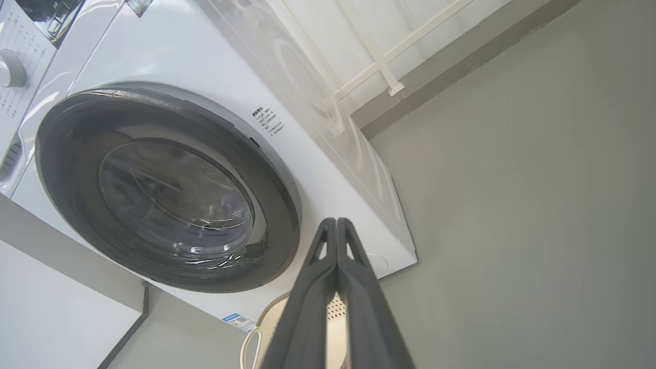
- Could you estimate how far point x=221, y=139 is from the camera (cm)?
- 38.0 cm.
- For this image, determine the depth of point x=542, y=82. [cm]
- 78.6 cm.
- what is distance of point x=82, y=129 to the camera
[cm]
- 38.6 cm.
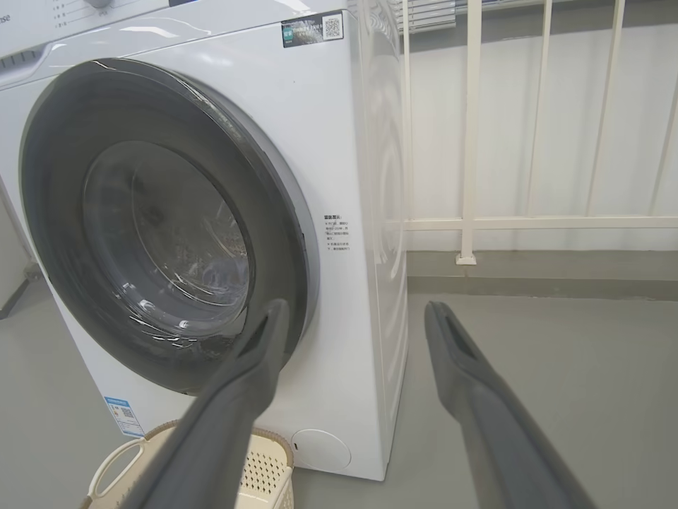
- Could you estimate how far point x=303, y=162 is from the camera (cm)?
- 41.6 cm.
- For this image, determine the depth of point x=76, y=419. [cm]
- 83.5 cm.
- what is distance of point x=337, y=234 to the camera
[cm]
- 43.3 cm.
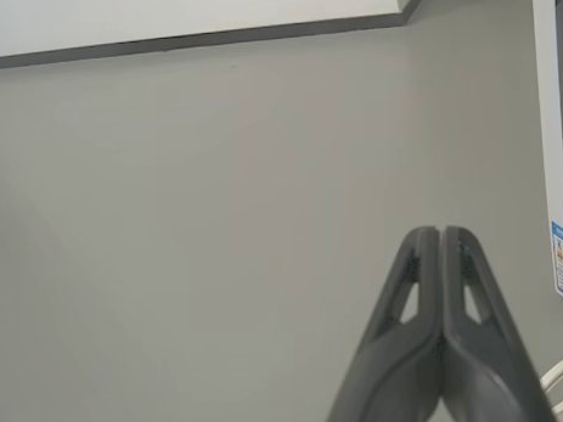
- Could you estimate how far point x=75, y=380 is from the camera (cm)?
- 90.2 cm.
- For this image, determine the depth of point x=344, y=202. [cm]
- 108.5 cm.
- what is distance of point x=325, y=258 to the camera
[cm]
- 97.0 cm.
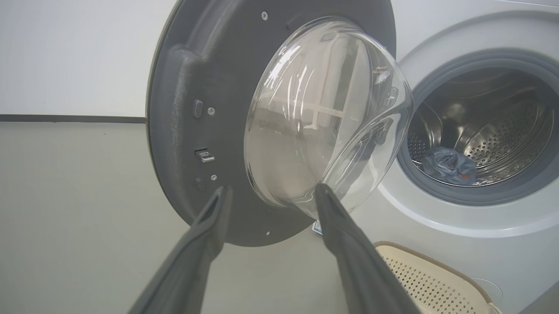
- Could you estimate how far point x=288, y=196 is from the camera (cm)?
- 28.7 cm.
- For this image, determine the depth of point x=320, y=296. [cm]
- 56.9 cm.
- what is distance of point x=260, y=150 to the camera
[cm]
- 25.8 cm.
